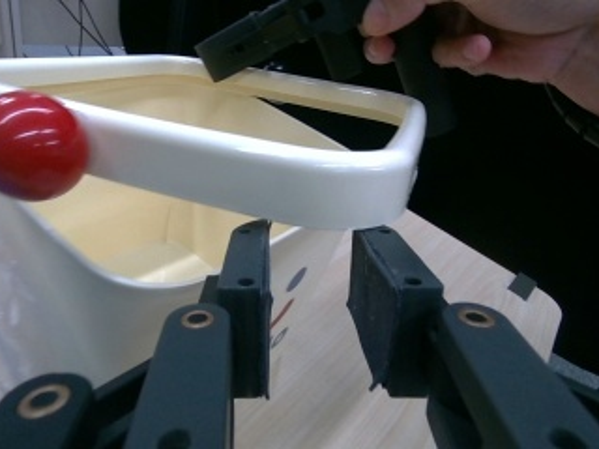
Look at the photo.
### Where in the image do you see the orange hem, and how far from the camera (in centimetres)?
no orange hem in this image

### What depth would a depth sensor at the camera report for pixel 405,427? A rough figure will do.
27 cm

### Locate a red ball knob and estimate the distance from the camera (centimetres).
25,144, 9 cm

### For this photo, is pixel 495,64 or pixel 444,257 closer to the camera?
pixel 495,64

